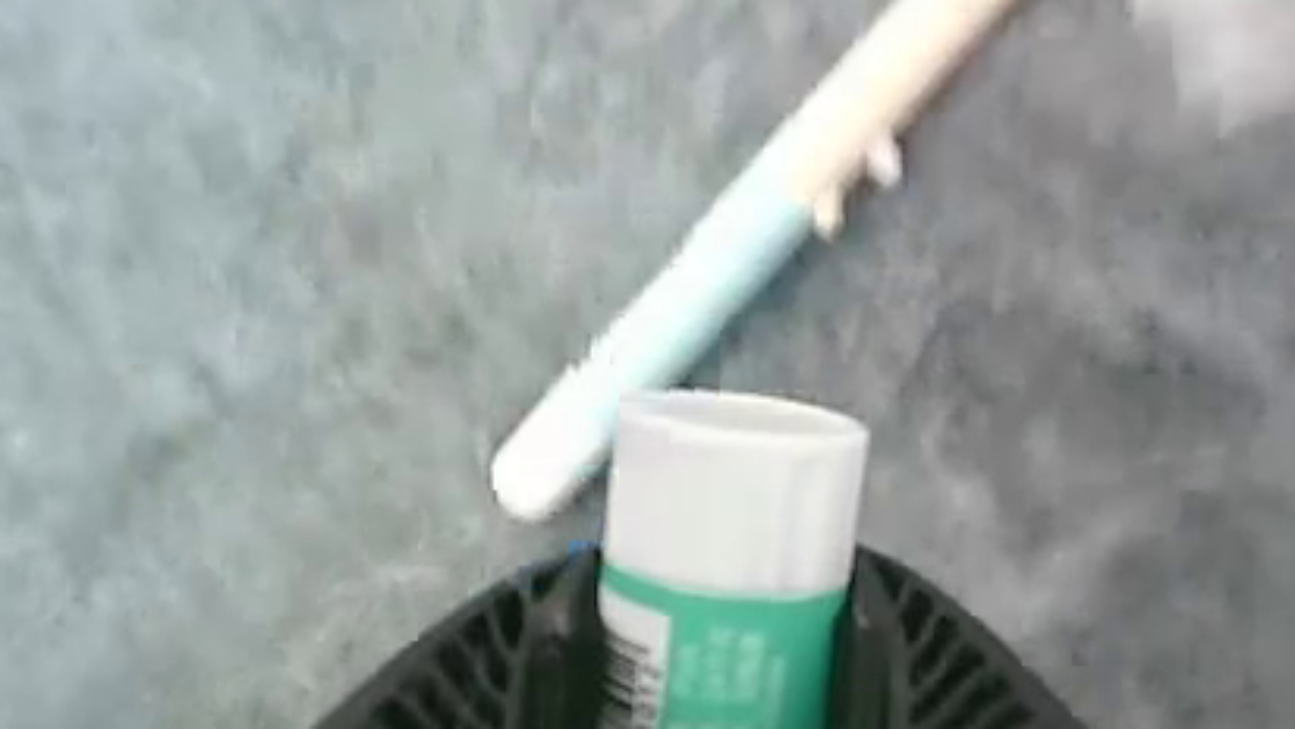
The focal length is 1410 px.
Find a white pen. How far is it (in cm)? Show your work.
Position in the image: (837, 130)
Endpoints: (786, 115), (862, 181)
Apparent size = √((862 − 786)² + (181 − 115)²) = 101 px
Actual size ≈ 1.6 cm
Distance from the camera = focal length × actual size / apparent size = 1410 × 1.6 / 101 = 22.3 cm
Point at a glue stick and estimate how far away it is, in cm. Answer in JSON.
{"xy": [702, 708], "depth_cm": 11.6}
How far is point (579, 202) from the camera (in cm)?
23.3
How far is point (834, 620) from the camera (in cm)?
12.3
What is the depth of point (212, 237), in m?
0.234
